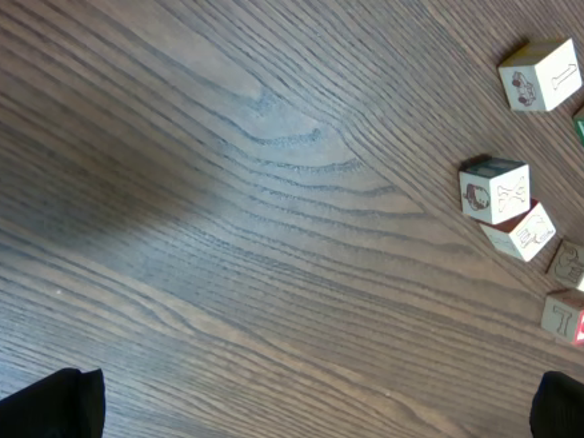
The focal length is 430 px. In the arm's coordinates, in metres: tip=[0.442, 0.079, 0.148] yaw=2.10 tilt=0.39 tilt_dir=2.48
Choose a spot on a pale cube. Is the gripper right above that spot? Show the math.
Pale cube: at (538, 72)
Spot straight below the gripper: (197, 218)
Gap right in the image: about 0.194 m
Gap up in the image: about 0.078 m
Image right, in the arm's axes = (cos(yaw), sin(yaw)) = (cos(2.10), sin(2.10)) = (-0.505, 0.863)
Image up, in the arm's axes = (-sin(yaw), cos(yaw)) = (-0.863, -0.505)
Move = gap right * image right + gap up * image up = 0.194 * (-0.505, 0.863) + 0.078 * (-0.863, -0.505) = (-0.165, 0.128) m
New position = tip + move = (0.442, 0.079) + (-0.165, 0.128) = (0.277, 0.207) m
Length of the move = sqrt((-0.165)^2 + 0.128^2) = 0.209 m
Lined up (within 0.02 m)? 0.209 >= 0.02, so no
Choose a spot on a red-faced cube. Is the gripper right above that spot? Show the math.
Red-faced cube: at (574, 311)
Spot straight below the gripper: (197, 218)
Gap right in the image: about 0.277 m
Gap up in the image: about -0.093 m
Image right, in the arm's axes = (cos(yaw), sin(yaw)) = (cos(2.10), sin(2.10)) = (-0.505, 0.863)
Image up, in the arm's axes = (-sin(yaw), cos(yaw)) = (-0.863, -0.505)
Move = gap right * image right + gap up * image up = 0.277 * (-0.505, 0.863) + (-0.093) * (-0.863, -0.505) = (-0.060, 0.286) m
New position = tip + move = (0.442, 0.079) + (-0.060, 0.286) = (0.382, 0.365) m
Length of the move = sqrt((-0.060)^2 + 0.286^2) = 0.292 m
Lined up (within 0.02 m)? 0.292 >= 0.02, so no
